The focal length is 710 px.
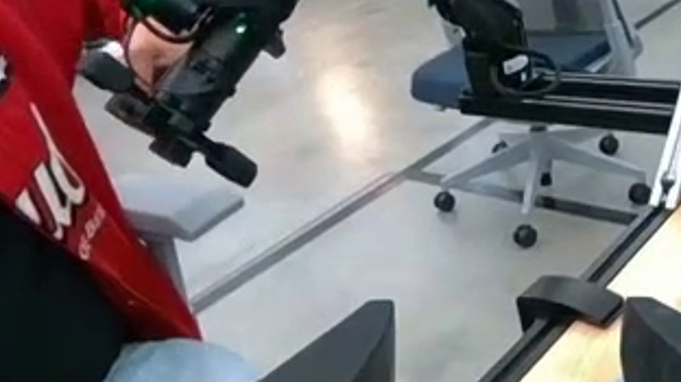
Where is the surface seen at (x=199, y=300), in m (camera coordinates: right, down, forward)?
(-0.420, 0.335, 2.225)

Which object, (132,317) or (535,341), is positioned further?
(132,317)

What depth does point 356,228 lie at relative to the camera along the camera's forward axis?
2357 millimetres

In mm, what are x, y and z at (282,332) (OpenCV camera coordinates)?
(-149, 385, 1938)

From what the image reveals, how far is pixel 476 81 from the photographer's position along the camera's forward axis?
0.68 m

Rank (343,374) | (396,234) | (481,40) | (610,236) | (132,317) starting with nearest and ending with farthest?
(343,374), (481,40), (132,317), (610,236), (396,234)

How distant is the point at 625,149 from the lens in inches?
87.16

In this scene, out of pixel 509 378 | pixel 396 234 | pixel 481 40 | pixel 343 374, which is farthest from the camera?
pixel 396 234

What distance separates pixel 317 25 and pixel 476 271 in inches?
144.28

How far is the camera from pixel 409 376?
1628mm

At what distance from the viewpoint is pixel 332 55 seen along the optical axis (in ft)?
14.54

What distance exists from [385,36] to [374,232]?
8.221 feet

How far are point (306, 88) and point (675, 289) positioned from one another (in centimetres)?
365.7

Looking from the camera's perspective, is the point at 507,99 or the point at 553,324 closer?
the point at 553,324

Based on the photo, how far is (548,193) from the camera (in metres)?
2.20

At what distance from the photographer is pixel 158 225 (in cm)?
87.0

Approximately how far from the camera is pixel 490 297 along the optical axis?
1.80 metres

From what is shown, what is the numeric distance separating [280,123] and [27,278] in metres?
2.93

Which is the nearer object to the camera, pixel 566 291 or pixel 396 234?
pixel 566 291

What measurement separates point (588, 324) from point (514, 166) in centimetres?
207.3

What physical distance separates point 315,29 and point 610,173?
3.33 meters

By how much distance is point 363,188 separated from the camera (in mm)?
2627

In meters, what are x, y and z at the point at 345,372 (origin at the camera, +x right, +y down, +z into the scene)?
(0.001, 0.020, 0.078)
